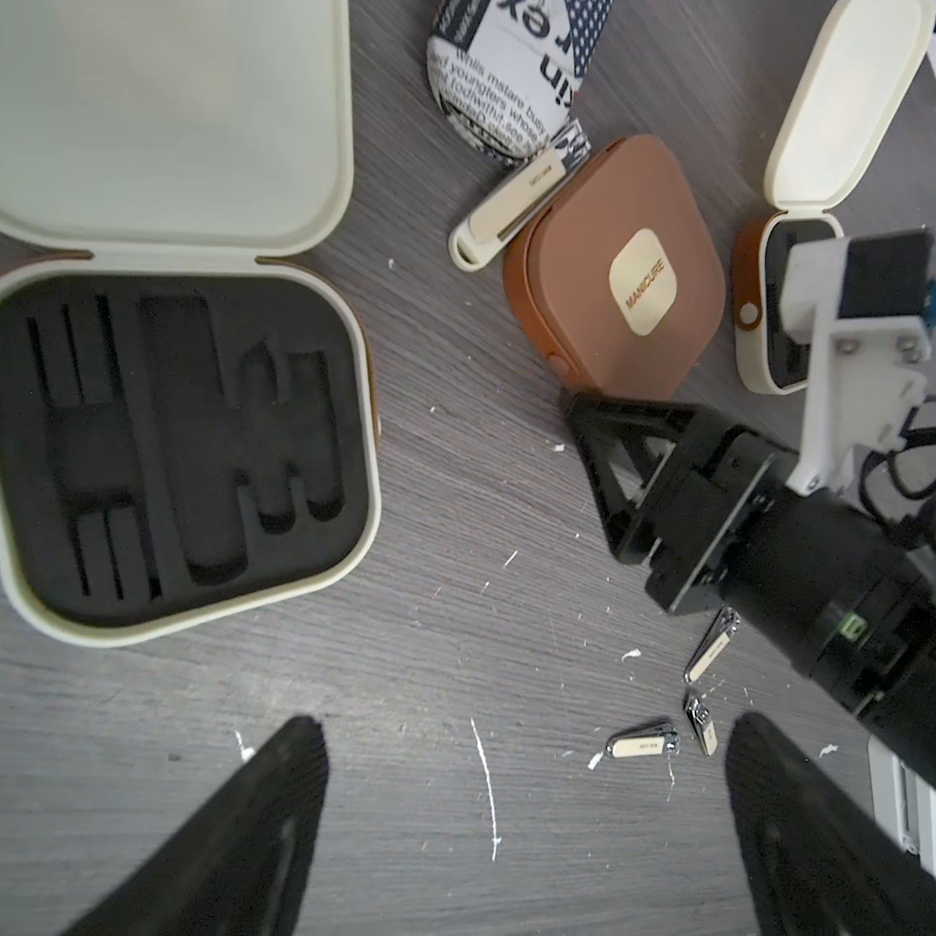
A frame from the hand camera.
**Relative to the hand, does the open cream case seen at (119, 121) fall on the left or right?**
left

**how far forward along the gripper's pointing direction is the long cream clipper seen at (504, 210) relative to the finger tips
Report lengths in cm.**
18.3

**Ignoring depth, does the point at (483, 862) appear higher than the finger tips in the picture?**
no

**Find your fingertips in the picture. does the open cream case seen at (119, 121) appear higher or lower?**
higher

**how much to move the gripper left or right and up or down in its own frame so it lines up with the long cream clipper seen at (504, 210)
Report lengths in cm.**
0.4 to the left; 7.3 up

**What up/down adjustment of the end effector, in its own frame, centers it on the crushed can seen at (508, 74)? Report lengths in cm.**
11.8 up

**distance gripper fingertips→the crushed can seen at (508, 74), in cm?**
20.9

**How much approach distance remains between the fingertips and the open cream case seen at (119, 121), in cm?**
10.4

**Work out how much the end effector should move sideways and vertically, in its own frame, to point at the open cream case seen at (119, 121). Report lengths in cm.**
10.8 to the left; 9.9 up

